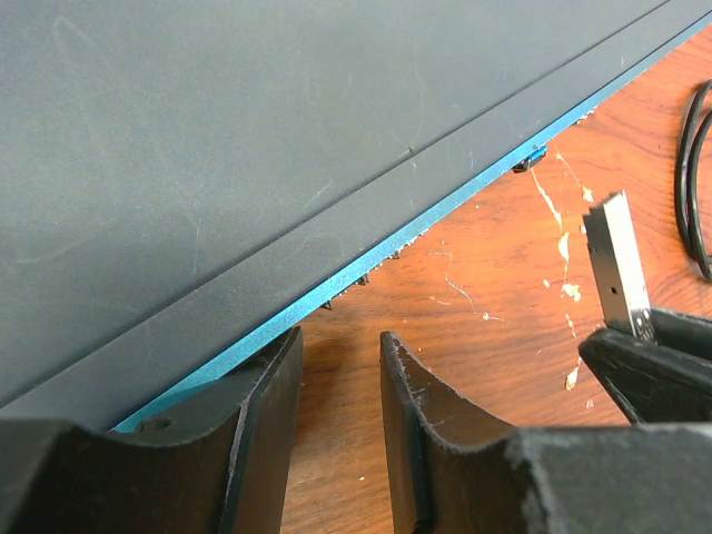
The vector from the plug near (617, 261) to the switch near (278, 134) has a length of 104 mm.
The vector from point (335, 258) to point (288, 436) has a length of 52 mm.
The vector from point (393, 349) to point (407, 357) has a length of 7 mm.
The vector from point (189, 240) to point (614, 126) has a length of 250 mm.
